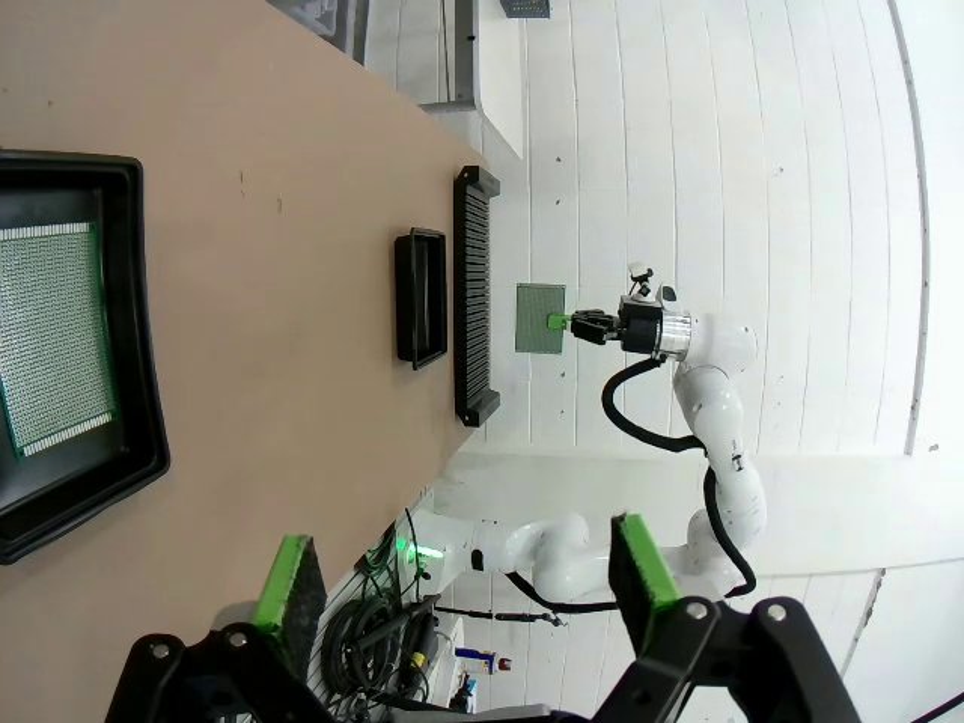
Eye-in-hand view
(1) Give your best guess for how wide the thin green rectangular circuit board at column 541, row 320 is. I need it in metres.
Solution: ~0.071 metres
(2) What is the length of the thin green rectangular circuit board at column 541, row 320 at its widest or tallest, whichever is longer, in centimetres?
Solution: ~11.5 centimetres
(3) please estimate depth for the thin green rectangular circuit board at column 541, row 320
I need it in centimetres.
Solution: ~88.6 centimetres
